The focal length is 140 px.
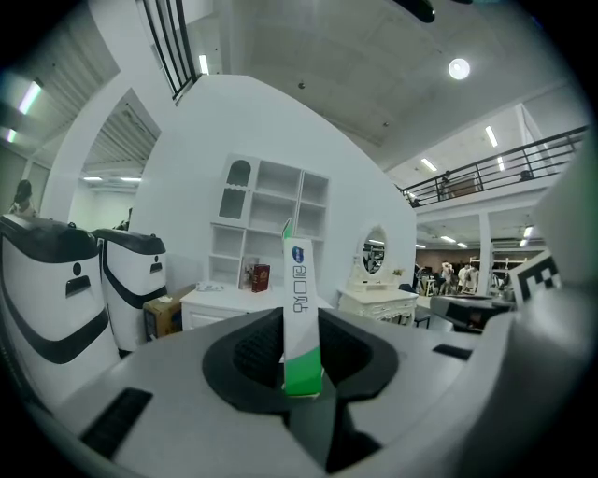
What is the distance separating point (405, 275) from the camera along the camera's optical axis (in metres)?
1.94

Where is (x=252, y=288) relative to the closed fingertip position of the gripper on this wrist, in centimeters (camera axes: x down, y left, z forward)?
(36.9, 38.7, 99.6)

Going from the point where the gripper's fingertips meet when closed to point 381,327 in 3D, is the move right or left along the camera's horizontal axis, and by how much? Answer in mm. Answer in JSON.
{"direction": "right", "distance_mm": 42}

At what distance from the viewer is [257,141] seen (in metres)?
1.41

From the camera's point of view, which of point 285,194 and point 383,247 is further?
point 383,247

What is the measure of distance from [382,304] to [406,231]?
144.6cm

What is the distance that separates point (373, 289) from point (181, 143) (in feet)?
9.70

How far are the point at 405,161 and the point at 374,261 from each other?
18.035ft

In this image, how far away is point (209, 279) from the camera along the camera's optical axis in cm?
109.4

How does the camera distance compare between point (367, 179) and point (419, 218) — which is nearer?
point (367, 179)

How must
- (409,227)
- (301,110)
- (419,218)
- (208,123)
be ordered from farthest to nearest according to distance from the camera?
1. (419,218)
2. (409,227)
3. (301,110)
4. (208,123)

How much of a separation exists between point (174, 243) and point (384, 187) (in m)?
2.82

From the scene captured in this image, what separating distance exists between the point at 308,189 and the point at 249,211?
0.74m

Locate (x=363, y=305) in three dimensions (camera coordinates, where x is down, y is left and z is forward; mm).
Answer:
(636, -607, 1185)

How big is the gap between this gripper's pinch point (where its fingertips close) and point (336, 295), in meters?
1.68

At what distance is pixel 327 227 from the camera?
4.338 ft

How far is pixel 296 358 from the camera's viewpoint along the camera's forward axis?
77 millimetres

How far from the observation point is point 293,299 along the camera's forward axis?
100mm

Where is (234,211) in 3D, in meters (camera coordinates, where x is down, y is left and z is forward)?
(-0.225, 0.529, 1.111)

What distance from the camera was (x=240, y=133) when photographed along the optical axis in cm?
136.1

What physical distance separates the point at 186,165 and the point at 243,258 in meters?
1.24

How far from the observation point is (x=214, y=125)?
1286 millimetres

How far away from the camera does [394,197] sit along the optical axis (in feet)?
6.42

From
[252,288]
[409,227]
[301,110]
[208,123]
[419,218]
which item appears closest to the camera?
[252,288]

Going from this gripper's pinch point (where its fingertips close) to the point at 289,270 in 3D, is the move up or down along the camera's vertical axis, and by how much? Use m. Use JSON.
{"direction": "up", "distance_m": 0.028}

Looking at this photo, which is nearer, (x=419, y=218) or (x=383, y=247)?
(x=383, y=247)

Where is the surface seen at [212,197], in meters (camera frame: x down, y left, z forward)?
(-0.415, 0.869, 1.274)
